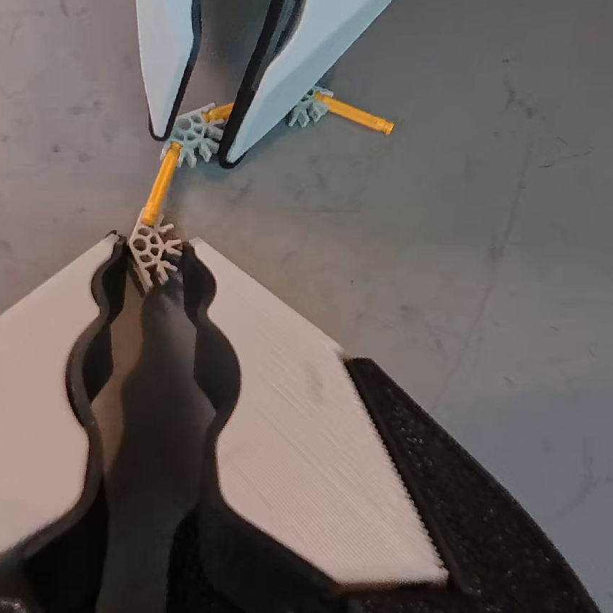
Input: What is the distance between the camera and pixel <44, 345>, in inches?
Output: 4 in
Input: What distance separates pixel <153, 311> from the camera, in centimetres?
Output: 15 cm
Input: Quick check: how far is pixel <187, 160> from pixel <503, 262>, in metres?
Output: 0.10 m
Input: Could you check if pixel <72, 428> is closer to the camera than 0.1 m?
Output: Yes
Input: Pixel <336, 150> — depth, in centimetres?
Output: 18 cm
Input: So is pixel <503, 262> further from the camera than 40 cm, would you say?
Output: No
